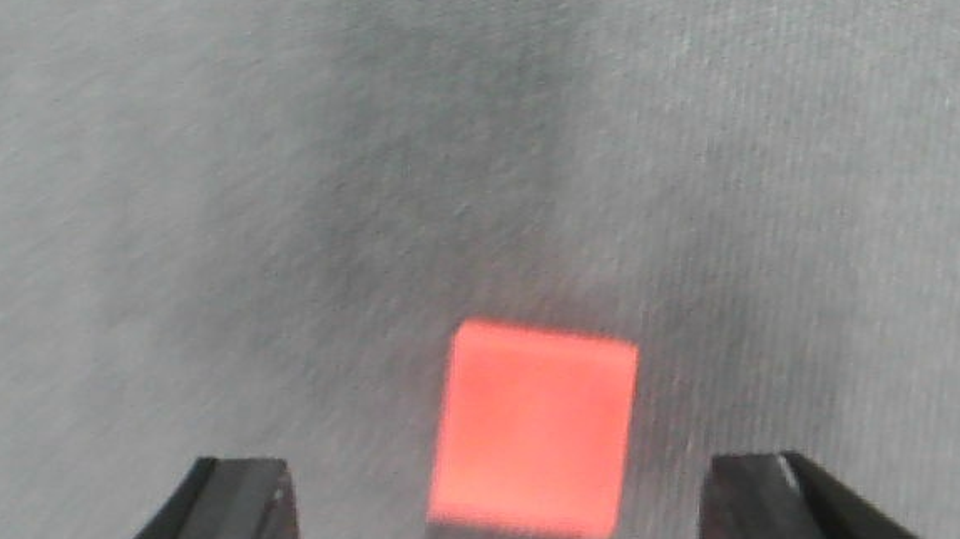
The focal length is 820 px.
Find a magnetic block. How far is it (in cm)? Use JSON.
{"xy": [537, 402], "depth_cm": 14.5}
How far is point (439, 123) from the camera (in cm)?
18.0
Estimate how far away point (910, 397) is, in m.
0.179
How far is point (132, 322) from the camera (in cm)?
17.9
